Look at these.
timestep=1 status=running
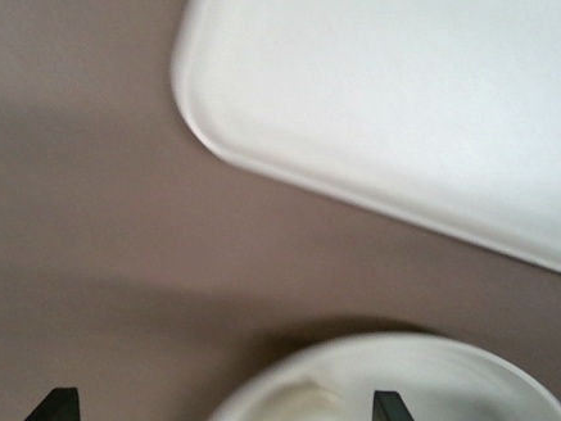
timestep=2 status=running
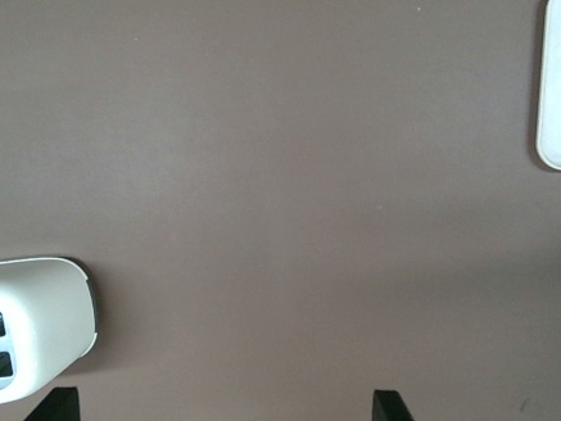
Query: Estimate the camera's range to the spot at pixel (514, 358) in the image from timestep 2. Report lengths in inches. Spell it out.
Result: twenty-five inches
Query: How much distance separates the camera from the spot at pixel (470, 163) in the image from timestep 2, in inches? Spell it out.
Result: twenty-four inches
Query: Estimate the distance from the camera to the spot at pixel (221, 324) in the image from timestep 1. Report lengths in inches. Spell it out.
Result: nine inches
